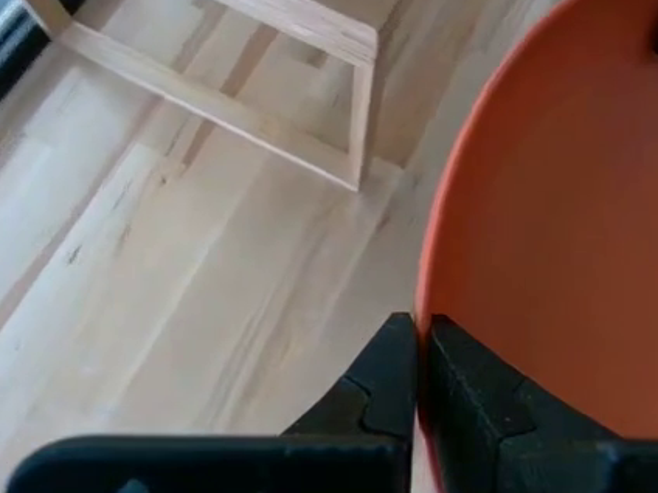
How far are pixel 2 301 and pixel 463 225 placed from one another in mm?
327

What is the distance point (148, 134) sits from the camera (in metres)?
0.368

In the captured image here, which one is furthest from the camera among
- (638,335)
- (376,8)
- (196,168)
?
(196,168)

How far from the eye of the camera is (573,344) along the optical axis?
0.126m

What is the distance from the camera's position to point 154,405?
317 mm

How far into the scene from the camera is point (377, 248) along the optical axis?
0.341 metres

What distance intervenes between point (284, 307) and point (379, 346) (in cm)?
24.9

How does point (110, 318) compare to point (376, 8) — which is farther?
point (110, 318)

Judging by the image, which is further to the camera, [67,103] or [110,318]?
[67,103]

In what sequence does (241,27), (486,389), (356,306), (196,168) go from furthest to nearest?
(241,27) → (196,168) → (356,306) → (486,389)

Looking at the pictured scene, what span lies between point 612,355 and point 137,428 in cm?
27.8

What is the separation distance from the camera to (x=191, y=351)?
32.6 cm

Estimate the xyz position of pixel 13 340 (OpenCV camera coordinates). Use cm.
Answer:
(-19.5, 5.9, 33.0)

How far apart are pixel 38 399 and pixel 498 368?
0.324 meters

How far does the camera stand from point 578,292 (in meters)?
0.128

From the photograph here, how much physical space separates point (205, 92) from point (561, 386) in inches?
12.75

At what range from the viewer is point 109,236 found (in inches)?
13.69

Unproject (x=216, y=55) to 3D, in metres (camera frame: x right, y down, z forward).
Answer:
(-0.083, -0.143, 0.386)

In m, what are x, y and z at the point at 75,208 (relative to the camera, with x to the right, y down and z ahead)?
(-0.169, -0.025, 0.353)

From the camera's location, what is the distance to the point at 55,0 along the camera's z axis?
36.4 cm

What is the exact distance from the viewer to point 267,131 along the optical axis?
0.363 metres

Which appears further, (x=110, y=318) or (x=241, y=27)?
(x=241, y=27)

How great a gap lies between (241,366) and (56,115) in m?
0.222
